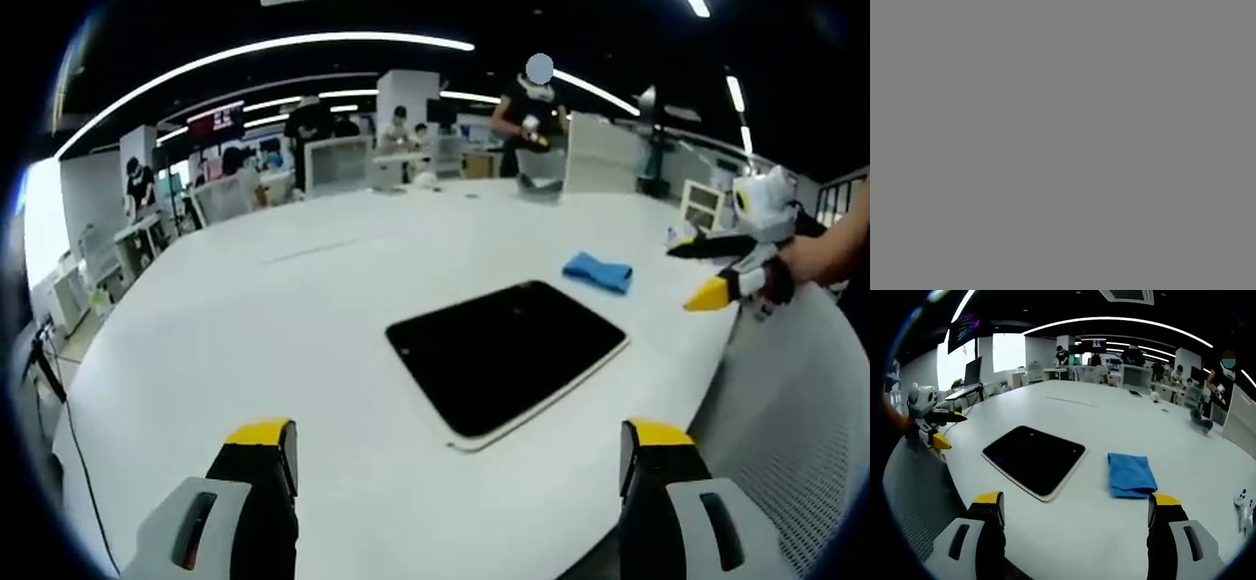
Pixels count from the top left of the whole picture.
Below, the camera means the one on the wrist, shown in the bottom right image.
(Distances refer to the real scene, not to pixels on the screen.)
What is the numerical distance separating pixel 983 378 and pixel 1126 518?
5.583 meters

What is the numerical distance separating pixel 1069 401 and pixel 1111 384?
2.192 m

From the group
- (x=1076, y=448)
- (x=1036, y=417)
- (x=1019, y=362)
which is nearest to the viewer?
(x=1076, y=448)

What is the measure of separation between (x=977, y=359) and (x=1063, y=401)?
33.75 inches

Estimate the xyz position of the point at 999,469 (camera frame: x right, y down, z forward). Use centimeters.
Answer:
(-14.9, 6.5, 23.0)

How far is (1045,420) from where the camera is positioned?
42.7cm

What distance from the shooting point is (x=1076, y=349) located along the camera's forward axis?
3.400 metres

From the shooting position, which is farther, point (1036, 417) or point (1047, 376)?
point (1047, 376)

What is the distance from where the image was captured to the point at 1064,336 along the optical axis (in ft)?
16.920

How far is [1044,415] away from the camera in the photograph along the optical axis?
46.5cm

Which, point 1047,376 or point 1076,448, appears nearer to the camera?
point 1076,448

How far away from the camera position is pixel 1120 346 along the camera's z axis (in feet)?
15.032

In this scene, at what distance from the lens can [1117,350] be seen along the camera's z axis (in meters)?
4.824

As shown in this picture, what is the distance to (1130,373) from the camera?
1.469 meters

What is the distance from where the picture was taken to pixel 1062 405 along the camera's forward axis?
56.1cm

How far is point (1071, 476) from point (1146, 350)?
6700 millimetres

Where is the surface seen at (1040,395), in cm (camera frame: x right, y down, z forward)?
(-18.6, -25.8, 73.1)
